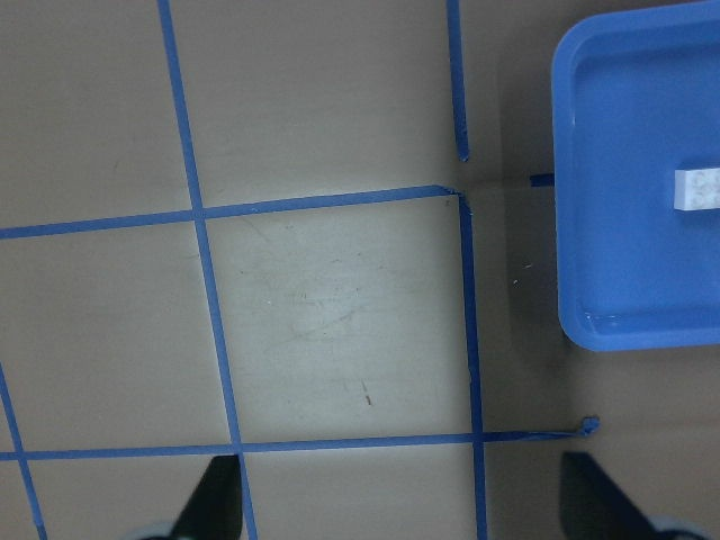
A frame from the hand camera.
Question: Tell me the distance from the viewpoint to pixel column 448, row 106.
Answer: About 439 mm.

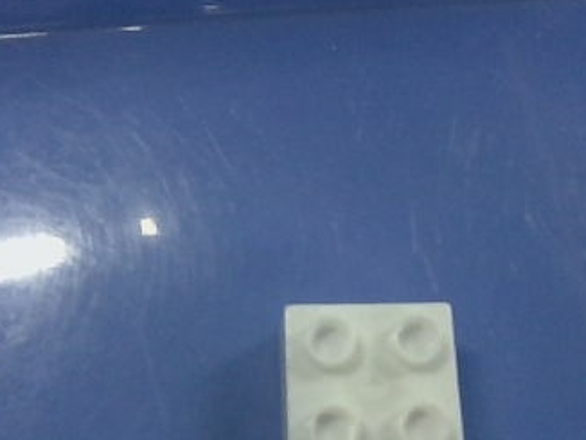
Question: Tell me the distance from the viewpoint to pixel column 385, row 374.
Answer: About 152 mm.

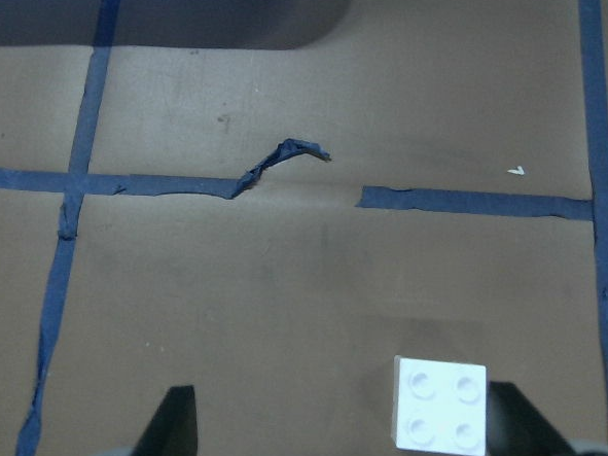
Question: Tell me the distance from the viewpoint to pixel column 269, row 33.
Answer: About 236 mm.

